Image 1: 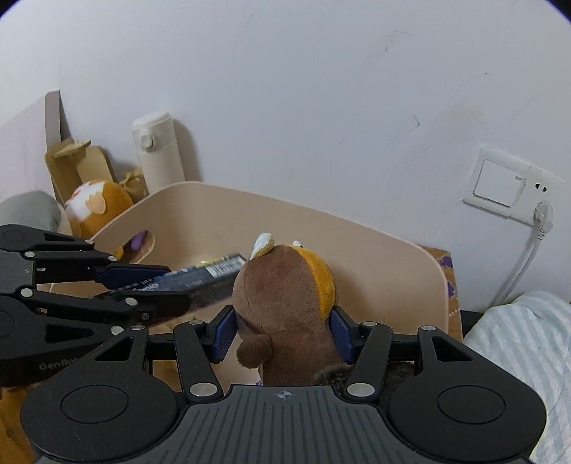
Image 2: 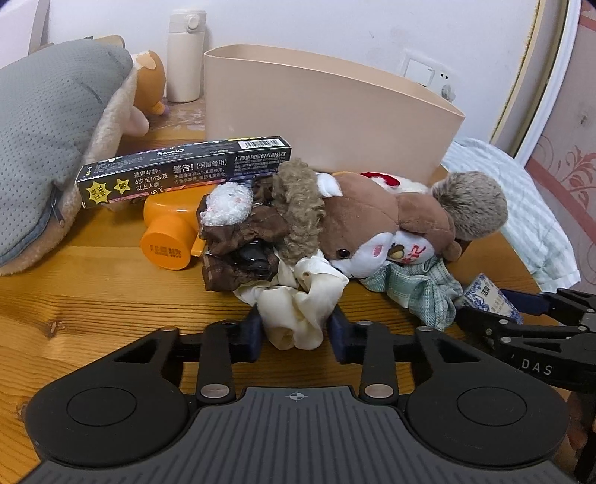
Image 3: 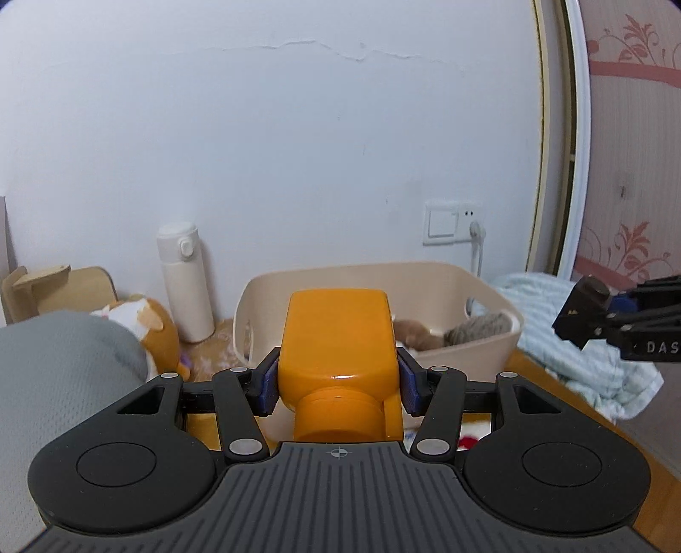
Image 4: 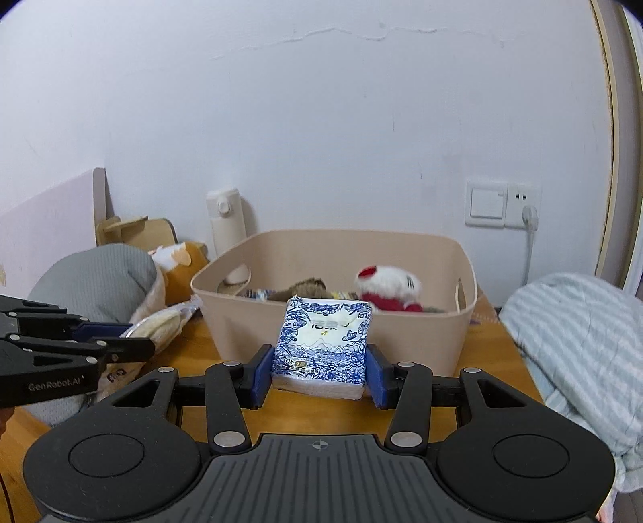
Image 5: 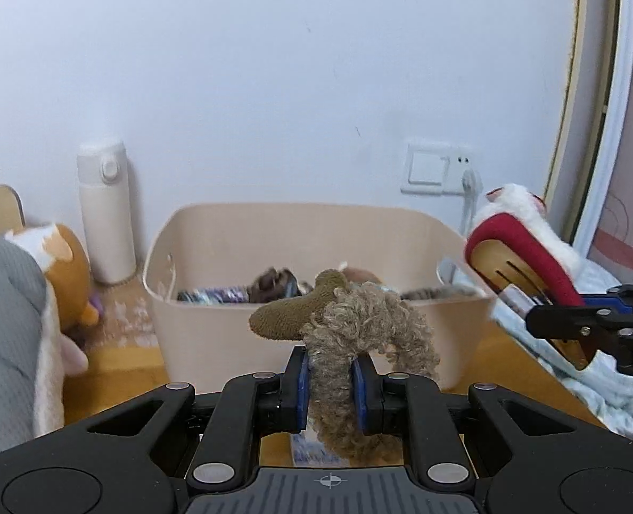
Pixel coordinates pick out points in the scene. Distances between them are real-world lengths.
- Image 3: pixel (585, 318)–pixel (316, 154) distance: 44.5 centimetres
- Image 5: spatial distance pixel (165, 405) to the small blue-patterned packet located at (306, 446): 21.8 centimetres
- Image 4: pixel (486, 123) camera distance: 42.8 centimetres
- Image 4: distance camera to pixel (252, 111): 47.5 centimetres
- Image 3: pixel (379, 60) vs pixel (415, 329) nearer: pixel (415, 329)
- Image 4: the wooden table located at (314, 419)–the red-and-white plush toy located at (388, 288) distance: 14.9 centimetres
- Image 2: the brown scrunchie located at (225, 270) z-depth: 14.8 centimetres
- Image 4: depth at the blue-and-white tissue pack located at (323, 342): 14.4 centimetres
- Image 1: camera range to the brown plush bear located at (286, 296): 12.8 centimetres
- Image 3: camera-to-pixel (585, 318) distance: 16.9 centimetres
